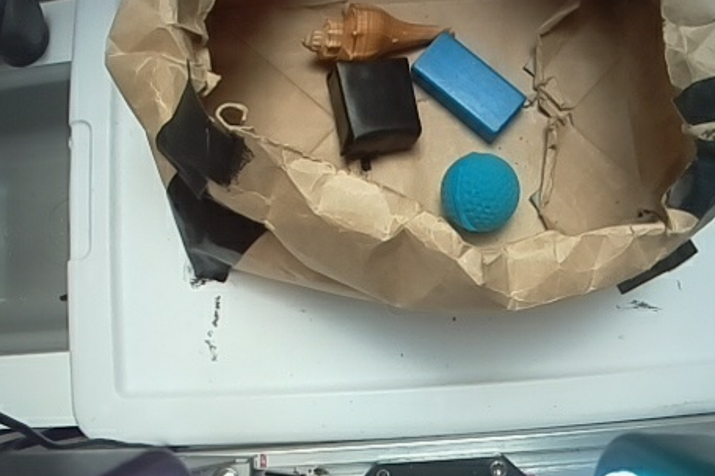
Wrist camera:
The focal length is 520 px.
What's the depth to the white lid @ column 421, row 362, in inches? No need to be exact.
about 11in
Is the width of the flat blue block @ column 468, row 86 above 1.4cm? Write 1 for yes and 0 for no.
1
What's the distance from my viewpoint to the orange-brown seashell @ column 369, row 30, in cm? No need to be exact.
about 28cm
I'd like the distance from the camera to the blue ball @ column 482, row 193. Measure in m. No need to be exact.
about 0.27m
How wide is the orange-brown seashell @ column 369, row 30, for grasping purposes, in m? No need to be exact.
about 0.03m
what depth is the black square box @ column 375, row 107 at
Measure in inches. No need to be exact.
about 11in
